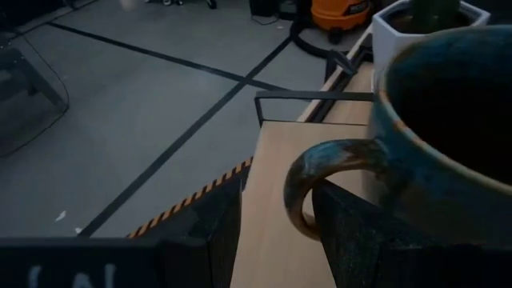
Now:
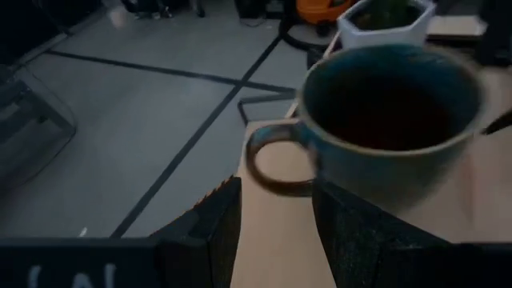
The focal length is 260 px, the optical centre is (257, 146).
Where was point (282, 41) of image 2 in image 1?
[291, 43]
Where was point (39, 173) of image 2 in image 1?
[23, 147]
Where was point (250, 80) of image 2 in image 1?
[254, 78]
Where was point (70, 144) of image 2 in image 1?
[61, 121]
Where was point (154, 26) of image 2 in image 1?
[163, 11]
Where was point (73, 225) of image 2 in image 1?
[52, 207]
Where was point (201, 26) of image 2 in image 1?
[211, 18]
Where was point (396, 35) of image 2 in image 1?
hidden
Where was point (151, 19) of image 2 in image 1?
[161, 4]
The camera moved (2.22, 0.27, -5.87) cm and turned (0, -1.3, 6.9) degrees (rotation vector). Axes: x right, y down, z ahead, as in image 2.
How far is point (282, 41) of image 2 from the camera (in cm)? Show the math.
Match in image 1: (291, 43)
Lens distortion: small
Without the rotation = (291, 43) rotated by (0, 1.3, -6.9) degrees = (284, 39)
Shift in x = 284 - 282 = 2 px, too small to triangulate
Estimated depth: about 239.4 cm
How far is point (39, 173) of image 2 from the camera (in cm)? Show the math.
Match in image 1: (23, 147)
Lens distortion: small
Without the rotation = (23, 147) rotated by (0, 1.3, -6.9) degrees = (35, 174)
Shift in x = 35 - 39 = -4 px, too small to triangulate
Estimated depth: about 192.4 cm
